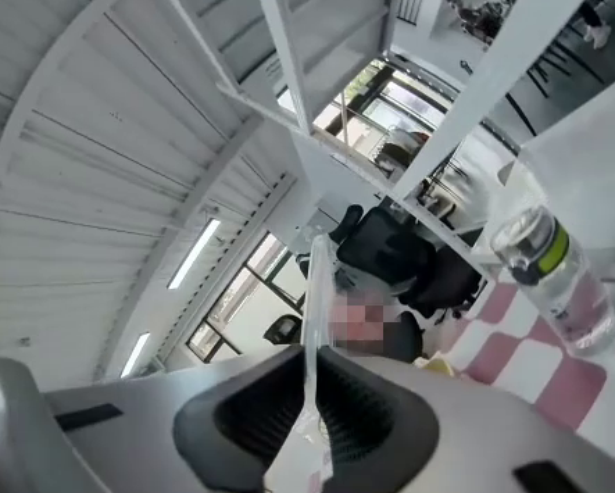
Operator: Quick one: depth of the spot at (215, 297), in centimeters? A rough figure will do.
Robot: It's 357 centimeters away.
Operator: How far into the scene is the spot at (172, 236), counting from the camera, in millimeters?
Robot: 2194 millimeters from the camera.
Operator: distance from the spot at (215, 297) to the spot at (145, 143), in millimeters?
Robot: Around 2825 millimeters.
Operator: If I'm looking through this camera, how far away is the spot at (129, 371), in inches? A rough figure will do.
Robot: 107 inches.
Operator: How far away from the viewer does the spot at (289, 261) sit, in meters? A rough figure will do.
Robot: 3.55 meters.
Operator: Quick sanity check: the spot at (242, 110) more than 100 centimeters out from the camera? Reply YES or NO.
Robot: YES
